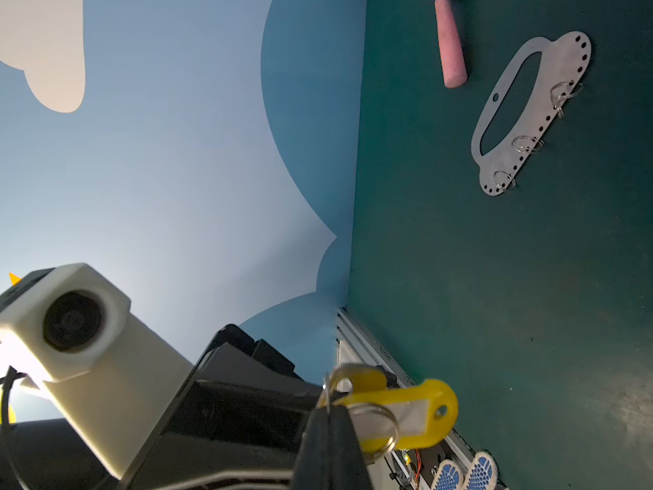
**Question:** Depth of the spot at pixel [268, 143] from the viewer? Answer in centimeters. Number only.
**Answer:** 68.9

**Question:** How far is the spot at pixel [370, 38] away from the spot at pixel [322, 363]? Answer in centimeters. Number only.
**Answer:** 67.5

**Question:** How much distance separates the camera from the spot at pixel [322, 363]? Answer in centimeters. Number only.
**Answer:** 83.1

